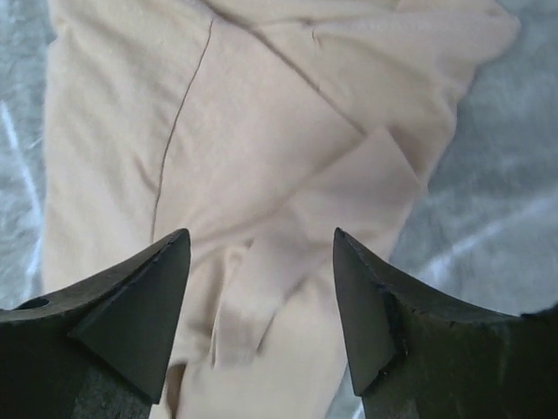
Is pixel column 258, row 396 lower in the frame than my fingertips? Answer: yes
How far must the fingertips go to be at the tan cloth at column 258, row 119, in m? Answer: 0.079 meters
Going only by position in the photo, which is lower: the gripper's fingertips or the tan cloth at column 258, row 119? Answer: the gripper's fingertips
